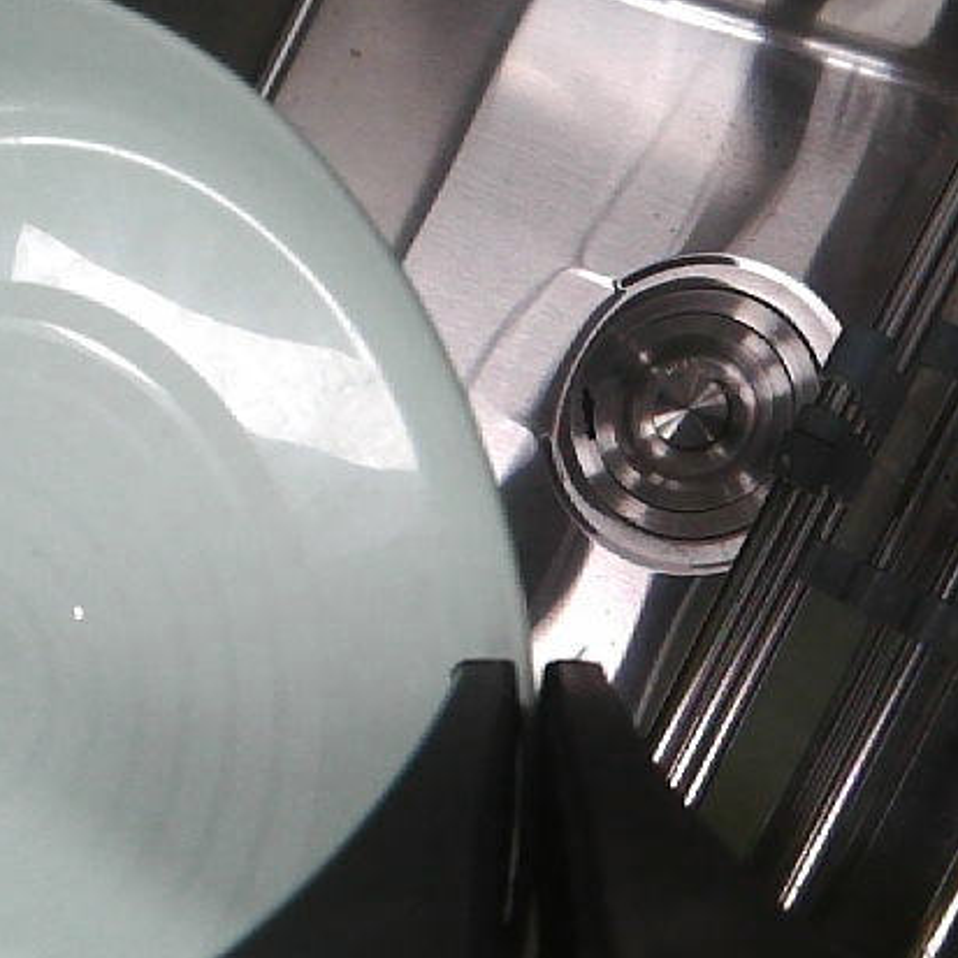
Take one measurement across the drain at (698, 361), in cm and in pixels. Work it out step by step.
Real size: about 13.9 cm
Edge pixels: (609, 546), (748, 260)
Size in pixels = sqrt((748 - 609)^2 + (546 - 260)^2) = 318 px
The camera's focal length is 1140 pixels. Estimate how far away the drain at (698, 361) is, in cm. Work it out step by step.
Depth = focal length * real size / size in pixels = 1140 * 13.9 / 318 = 49.8 cm
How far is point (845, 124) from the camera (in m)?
0.486
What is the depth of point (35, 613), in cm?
15.8
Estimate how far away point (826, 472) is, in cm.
27.3
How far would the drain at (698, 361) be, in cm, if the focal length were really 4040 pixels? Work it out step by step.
Depth = focal length * real size / size in pixels = 4040 * 13.9 / 318 = 176.6 cm
